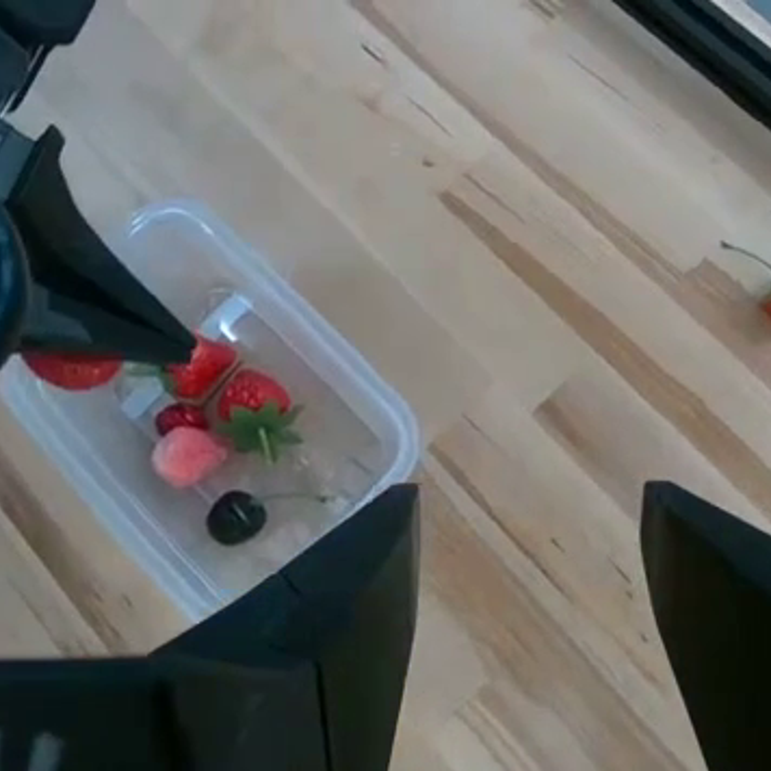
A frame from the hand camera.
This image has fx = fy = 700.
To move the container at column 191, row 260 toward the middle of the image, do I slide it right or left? Right
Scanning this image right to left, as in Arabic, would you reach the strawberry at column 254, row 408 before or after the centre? After
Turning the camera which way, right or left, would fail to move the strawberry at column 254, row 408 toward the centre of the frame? Right
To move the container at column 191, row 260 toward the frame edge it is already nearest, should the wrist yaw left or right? Right
